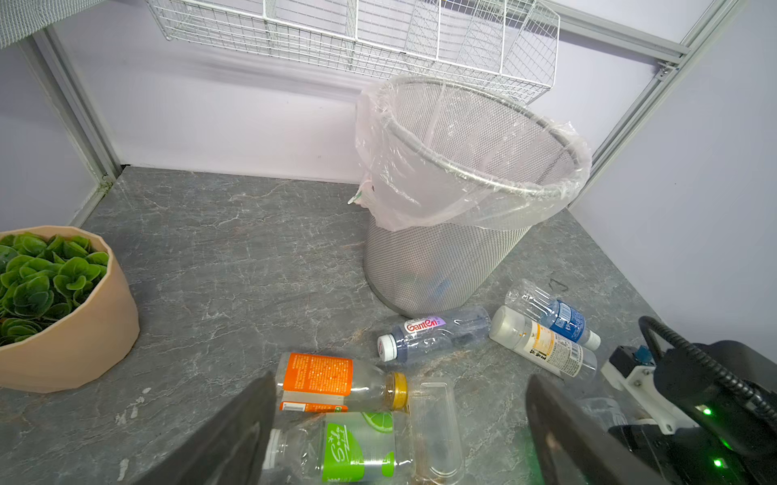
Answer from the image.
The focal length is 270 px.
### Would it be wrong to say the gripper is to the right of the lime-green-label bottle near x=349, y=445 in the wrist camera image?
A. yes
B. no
B

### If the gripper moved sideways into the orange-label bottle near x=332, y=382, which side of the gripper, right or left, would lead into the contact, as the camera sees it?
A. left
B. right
A

